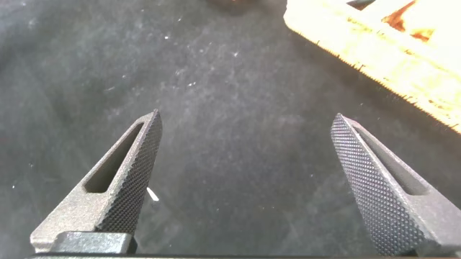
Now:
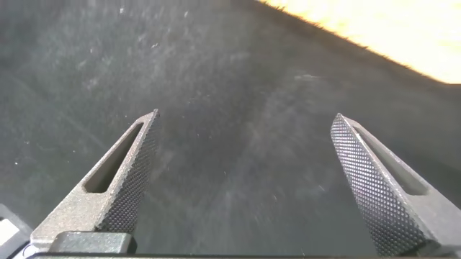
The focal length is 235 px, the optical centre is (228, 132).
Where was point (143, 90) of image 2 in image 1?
[166, 135]
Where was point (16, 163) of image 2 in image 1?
[13, 187]
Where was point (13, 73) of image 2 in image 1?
[43, 85]
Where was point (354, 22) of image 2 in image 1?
out of view
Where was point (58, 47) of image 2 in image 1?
[93, 65]
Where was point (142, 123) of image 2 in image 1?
on the gripper
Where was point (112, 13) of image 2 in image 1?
[155, 38]
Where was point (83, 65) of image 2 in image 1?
[111, 90]
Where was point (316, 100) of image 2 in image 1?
hidden
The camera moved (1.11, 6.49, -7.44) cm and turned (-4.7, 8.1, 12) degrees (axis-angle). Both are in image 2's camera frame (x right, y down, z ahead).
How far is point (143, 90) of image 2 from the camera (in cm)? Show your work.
Same point in image 1: (166, 135)
Lens distortion: small
Without the rotation = (166, 135) rotated by (4.7, -8.1, -12) degrees = (129, 133)
Disparity in y = 133 − 90 = 43 px
Pixels from centre = 133 − 132 = 1 px
Depth = (focal length × move down − pixels from centre × move ahead) / disparity = (235 × 6.49 − 1 × (-7.44)) / 43 = (1525.15 − (-7.44)) / 43 = 1532.59 / 43 = 35.6 cm
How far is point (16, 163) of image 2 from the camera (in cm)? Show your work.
Same point in image 1: (13, 187)
Lens distortion: small
Without the rotation = (13, 187) rotated by (4.7, -8.1, -12) degrees = (-33, 226)
Disparity in y = 226 − 163 = 63 px
Pixels from centre = 226 − 132 = 94 px
Depth = (focal length × move down − pixels from centre × move ahead) / disparity = (235 × 6.49 − 94 × (-7.44)) / 63 = (1525.15 − (-699.36)) / 63 = 2224.51 / 63 = 35.3 cm
